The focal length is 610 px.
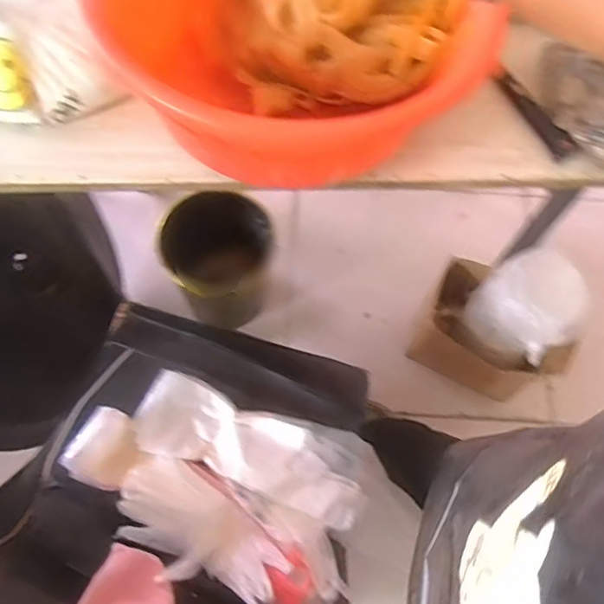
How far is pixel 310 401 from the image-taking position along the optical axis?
88.8 centimetres

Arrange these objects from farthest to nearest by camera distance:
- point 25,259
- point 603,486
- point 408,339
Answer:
point 408,339 > point 25,259 > point 603,486

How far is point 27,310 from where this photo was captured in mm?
1035

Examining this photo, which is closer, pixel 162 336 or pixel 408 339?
pixel 162 336

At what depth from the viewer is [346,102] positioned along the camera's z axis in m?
0.730

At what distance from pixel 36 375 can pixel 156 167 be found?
496mm

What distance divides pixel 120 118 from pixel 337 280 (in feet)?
2.541

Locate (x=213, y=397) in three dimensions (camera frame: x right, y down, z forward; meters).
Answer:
(-0.125, 0.135, 0.857)

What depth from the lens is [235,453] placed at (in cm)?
83.3

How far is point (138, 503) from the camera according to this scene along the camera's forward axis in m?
0.751

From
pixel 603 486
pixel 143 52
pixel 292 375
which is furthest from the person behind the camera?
pixel 292 375

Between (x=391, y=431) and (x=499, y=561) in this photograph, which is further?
(x=391, y=431)

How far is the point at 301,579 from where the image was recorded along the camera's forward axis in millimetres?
727

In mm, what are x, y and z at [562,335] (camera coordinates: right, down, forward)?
(453, 58, 1059)

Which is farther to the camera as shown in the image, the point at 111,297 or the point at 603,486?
the point at 111,297

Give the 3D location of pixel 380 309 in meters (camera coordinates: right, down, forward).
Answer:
(0.182, 0.017, 1.414)

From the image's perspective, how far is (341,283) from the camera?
1.428 m

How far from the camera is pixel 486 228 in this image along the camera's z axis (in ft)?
4.950

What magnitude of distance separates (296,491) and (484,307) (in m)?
0.541

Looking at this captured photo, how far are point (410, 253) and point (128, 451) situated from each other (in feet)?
2.889

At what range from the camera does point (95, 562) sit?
77.4 centimetres

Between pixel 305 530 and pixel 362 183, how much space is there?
428mm

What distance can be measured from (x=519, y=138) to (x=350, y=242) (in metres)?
0.714
